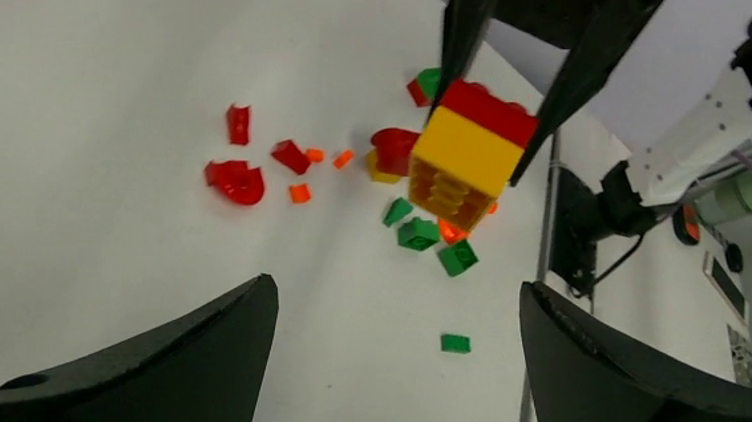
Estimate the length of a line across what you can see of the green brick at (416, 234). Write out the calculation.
True size ≈ 4.2 cm
Opposite edges: (397, 234), (439, 234)
Size in the image = 439 − 397 = 42 px
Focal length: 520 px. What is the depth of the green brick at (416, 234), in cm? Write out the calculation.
Depth = focal length × true size ÷ size in the image = 520 × 4.2 ÷ 42 = 52.0 cm
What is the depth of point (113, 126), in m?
0.400
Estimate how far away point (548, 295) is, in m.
0.130
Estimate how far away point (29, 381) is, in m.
0.076
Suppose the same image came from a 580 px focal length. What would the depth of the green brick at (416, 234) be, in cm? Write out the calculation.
Depth = focal length × true size ÷ size in the image = 580 × 4.2 ÷ 42 = 58.0 cm
